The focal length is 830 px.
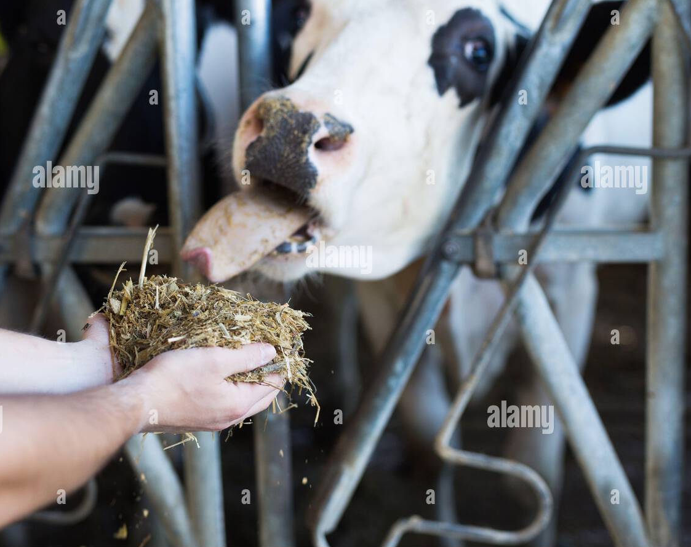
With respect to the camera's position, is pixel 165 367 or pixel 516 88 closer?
pixel 165 367

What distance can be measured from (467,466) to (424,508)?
395 millimetres

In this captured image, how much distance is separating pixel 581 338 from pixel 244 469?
1324 millimetres

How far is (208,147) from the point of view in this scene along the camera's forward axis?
89.3 inches

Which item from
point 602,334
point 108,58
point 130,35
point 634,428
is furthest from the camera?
point 602,334

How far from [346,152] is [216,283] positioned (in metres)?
0.34

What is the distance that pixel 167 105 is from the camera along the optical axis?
5.55 feet

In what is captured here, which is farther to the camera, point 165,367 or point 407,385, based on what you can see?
point 407,385

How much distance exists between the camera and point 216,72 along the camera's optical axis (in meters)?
2.46

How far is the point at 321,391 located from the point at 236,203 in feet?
8.04

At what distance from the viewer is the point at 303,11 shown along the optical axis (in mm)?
1974

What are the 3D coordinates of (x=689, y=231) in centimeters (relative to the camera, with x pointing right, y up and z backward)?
(185, 23, -447)

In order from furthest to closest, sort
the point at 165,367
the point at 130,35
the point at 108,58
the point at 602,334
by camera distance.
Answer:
the point at 602,334 > the point at 108,58 > the point at 130,35 > the point at 165,367

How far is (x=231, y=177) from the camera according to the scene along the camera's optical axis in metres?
2.08

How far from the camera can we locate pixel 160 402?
1.00 metres

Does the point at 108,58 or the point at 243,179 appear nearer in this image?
the point at 243,179

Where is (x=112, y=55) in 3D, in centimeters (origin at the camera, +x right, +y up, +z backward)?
(-68, 64, -242)

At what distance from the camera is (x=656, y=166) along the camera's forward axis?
1.66 m

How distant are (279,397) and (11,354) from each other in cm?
96

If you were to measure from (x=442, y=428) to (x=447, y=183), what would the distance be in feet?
1.94

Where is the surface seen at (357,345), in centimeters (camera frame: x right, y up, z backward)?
(7, -43, -490)

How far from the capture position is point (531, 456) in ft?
8.11

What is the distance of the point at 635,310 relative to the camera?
16.5 ft
